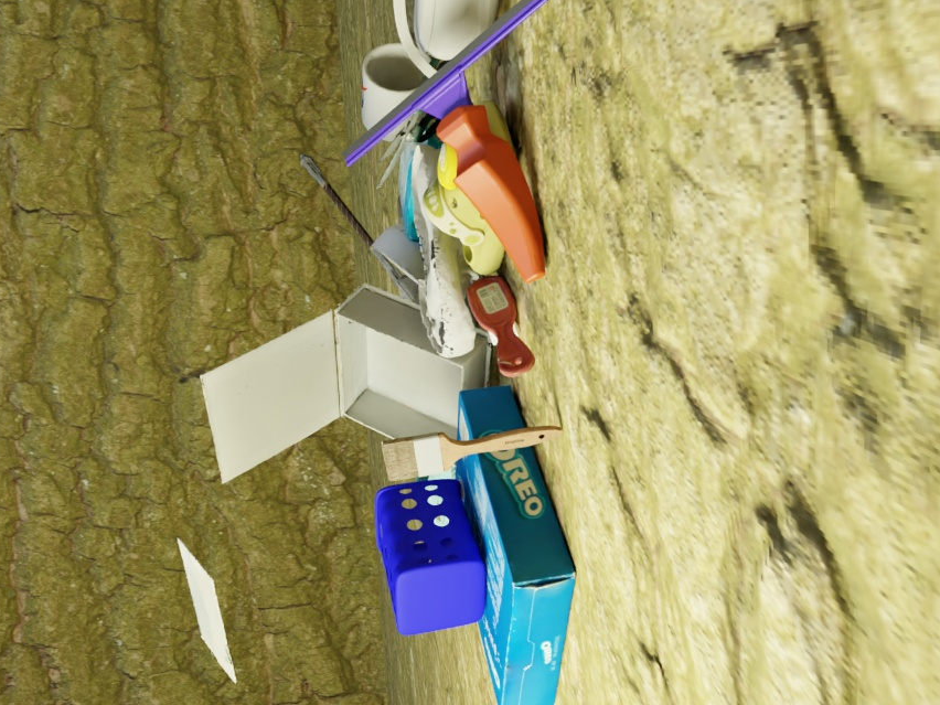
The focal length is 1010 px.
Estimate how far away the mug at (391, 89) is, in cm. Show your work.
Edge pixels: (363, 125), (422, 74)
True span across the view ≈ 10.2 cm
Apparent span = √((422 − 363)² + (125 − 74)²) = 78 px
Depth = focal length × true span ÷ apparent span = 1010 × 10.2 ÷ 78 = 132.1 cm
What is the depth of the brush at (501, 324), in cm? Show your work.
Edge pixels: (480, 278), (525, 372)
True span across the view ≈ 9.5 cm
Apparent span = √((525 − 480)² + (372 − 278)²) = 104 px
Depth = focal length × true span ÷ apparent span = 1010 × 9.5 ÷ 104 = 92.3 cm
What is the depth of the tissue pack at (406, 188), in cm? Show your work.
Edge pixels: (435, 117), (408, 238)
True span across the view ≈ 14.9 cm
Apparent span = √((435 − 408)² + (238 − 117)²) = 124 px
Depth = focal length × true span ÷ apparent span = 1010 × 14.9 ÷ 124 = 121.4 cm
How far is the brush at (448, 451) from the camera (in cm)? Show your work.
Edge pixels: (383, 463), (559, 434)
True span across the view ≈ 14.1 cm
Apparent span = √((559 − 383)² + (463 − 434)²) = 178 px
Depth = focal length × true span ÷ apparent span = 1010 × 14.1 ÷ 178 = 80.0 cm
